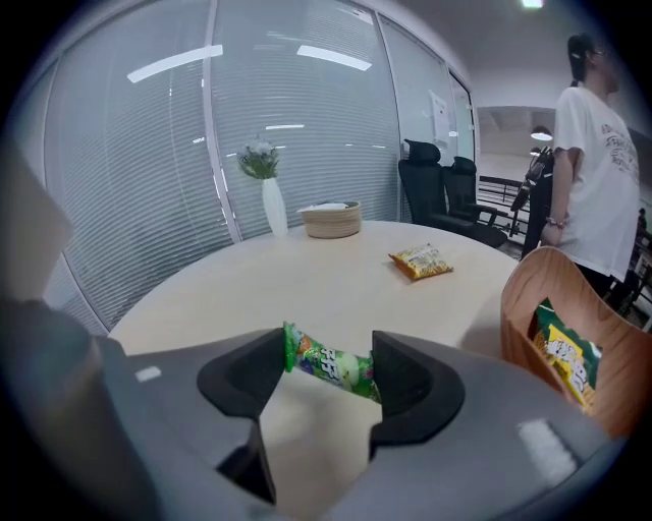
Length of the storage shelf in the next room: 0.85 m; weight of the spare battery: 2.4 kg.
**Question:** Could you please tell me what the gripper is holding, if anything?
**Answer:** The gripper is holding a small, colourful green packet between its jaws.

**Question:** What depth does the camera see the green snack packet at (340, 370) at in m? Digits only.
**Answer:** 0.075

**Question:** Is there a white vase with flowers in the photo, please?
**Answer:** Yes, there is.

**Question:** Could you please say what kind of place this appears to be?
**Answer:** An office-like room with glass partitions

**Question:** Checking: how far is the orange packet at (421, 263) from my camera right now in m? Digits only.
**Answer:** 0.240

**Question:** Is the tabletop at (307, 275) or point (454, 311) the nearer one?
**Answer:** point (454, 311)

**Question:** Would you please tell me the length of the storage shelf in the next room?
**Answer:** It is 0.85 m.

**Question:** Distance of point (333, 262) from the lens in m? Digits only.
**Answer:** 0.339

